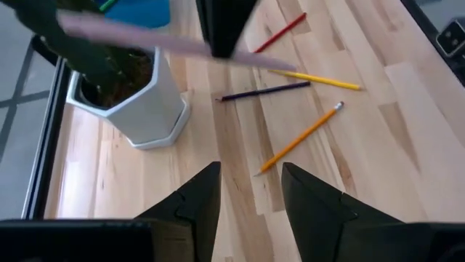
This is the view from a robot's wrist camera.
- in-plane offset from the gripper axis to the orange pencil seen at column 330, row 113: 14.9 centimetres right / 4.8 centimetres down.
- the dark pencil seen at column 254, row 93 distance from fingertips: 33.9 centimetres.
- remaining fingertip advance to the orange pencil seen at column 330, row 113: 28.3 centimetres.
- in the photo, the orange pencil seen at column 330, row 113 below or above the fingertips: Above.
